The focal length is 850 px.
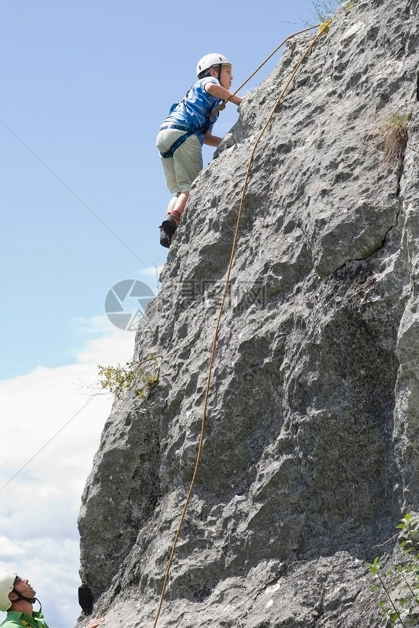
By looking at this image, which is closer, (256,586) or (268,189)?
(256,586)

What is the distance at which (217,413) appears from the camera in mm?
6903

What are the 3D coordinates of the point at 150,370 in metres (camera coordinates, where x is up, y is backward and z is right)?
(-0.54, -8.16, -0.57)

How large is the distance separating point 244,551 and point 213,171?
12.8ft

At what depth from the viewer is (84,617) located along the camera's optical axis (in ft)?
26.6

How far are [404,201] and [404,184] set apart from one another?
0.15 meters

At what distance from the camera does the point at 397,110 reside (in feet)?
20.8

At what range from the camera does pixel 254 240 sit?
7379 mm

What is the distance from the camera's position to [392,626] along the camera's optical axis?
16.4ft

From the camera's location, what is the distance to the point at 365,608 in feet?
17.5

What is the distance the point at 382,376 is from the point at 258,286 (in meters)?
1.58

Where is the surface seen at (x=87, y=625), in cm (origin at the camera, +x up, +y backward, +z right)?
(-289, -783, -113)

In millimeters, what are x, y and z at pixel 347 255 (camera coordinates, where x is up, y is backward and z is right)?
(417, -6074, 986)

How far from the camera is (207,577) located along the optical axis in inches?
256

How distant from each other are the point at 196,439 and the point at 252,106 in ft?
11.6

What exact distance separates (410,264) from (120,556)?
4120 millimetres

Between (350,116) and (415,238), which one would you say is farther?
(350,116)

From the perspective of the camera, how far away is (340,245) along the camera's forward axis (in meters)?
6.11

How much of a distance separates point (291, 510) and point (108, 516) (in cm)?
256

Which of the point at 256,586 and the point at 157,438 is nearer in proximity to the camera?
the point at 256,586

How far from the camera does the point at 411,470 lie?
5.31 m
